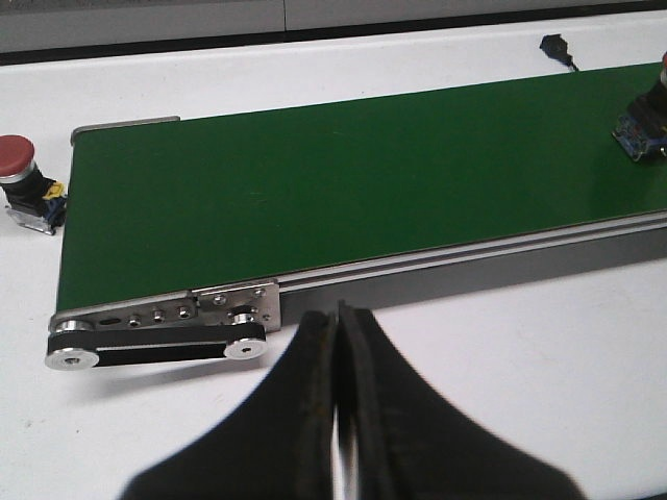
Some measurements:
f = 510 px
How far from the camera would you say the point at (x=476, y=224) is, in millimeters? 341 millimeters
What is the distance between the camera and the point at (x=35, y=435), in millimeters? 322 millimeters
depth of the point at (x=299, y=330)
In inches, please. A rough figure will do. 4 inches
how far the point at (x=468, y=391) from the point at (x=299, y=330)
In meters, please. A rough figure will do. 0.27 meters
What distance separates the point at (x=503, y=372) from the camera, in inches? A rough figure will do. 14 inches
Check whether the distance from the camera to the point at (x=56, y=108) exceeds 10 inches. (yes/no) yes
